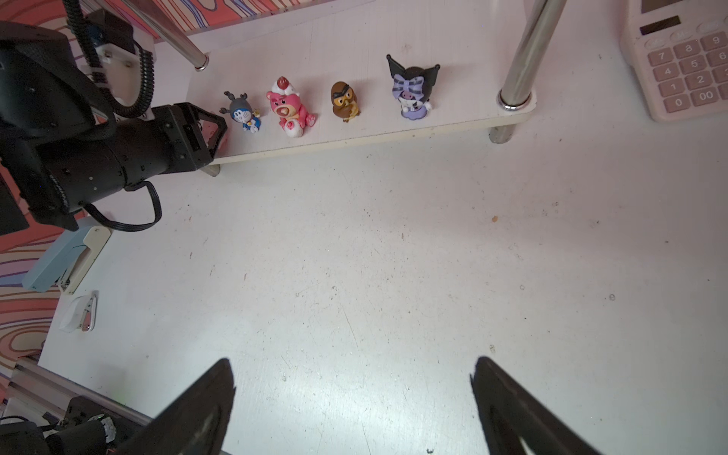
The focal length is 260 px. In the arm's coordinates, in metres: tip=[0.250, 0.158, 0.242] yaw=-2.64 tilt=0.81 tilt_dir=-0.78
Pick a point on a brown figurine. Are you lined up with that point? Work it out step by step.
Brown figurine: pixel (344, 101)
Going straight down, the gripper lands at: (408, 330)
Gap right in the image ≈ -0.050 m
Gap up in the image ≈ 0.238 m
Image right, in the arm's axes = (cos(yaw), sin(yaw)) = (cos(-2.64), sin(-2.64)) = (-0.877, -0.481)
Image up, in the arm's axes = (-sin(yaw), cos(yaw)) = (0.481, -0.877)
Move = gap right * image right + gap up * image up = -0.050 * (-0.877, -0.481) + 0.238 * (0.481, -0.877) = (0.158, -0.185) m
New position = tip + move = (0.250, 0.158) + (0.158, -0.185) = (0.408, -0.027) m
Distance to move = sqrt(0.158^2 + (-0.185)^2) = 0.243 m
Lined up (within 0.02 m)? 0.243 >= 0.02, so no
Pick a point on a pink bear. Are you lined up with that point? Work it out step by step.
Pink bear: pixel (289, 106)
Going straight down, the gripper lands at: (408, 330)
Gap right in the image ≈ -0.118 m
Gap up in the image ≈ 0.243 m
Image right, in the arm's axes = (cos(yaw), sin(yaw)) = (cos(-2.64), sin(-2.64)) = (-0.877, -0.481)
Image up, in the arm's axes = (-sin(yaw), cos(yaw)) = (0.481, -0.877)
Move = gap right * image right + gap up * image up = -0.118 * (-0.877, -0.481) + 0.243 * (0.481, -0.877) = (0.220, -0.156) m
New position = tip + move = (0.250, 0.158) + (0.220, -0.156) = (0.470, 0.002) m
Distance to move = sqrt(0.220^2 + (-0.156)^2) = 0.270 m
Lined up (within 0.02 m)? 0.270 >= 0.02, so no
